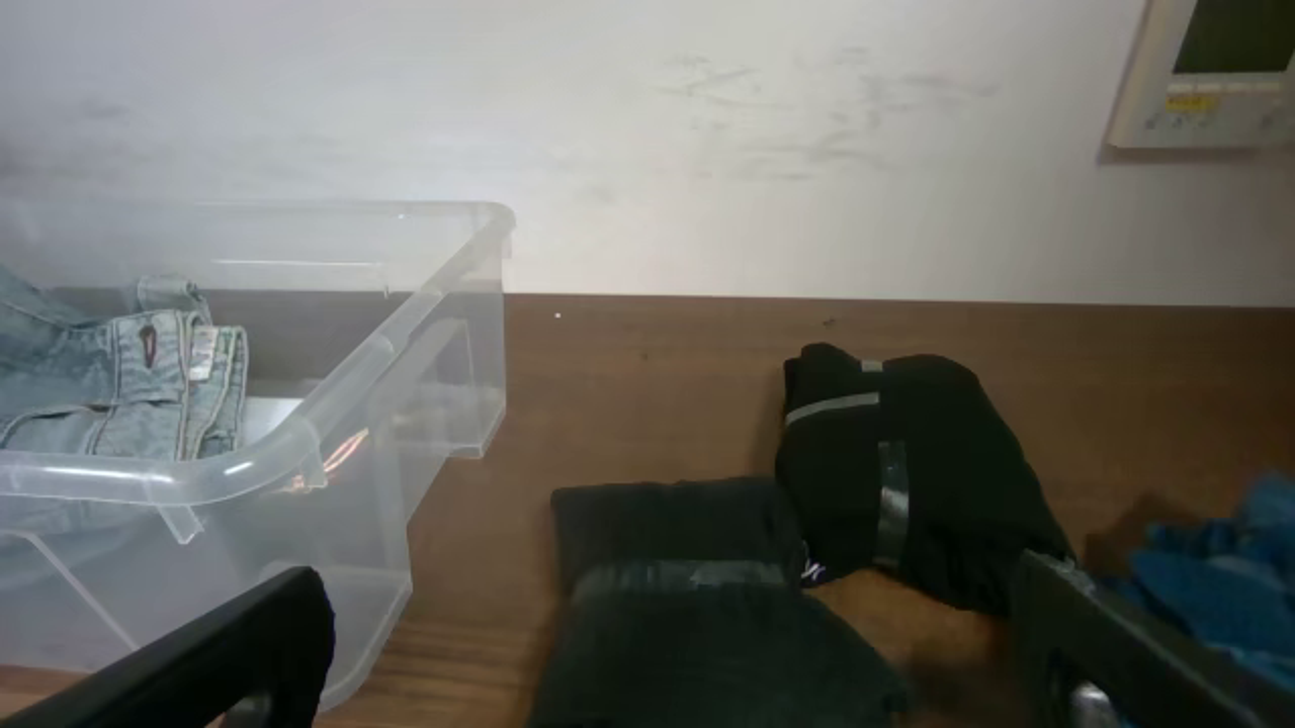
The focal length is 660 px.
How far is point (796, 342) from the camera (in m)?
0.542
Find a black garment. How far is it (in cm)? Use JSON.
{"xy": [978, 518], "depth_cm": 29.2}
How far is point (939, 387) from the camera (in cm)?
37.9
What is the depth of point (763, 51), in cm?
51.8
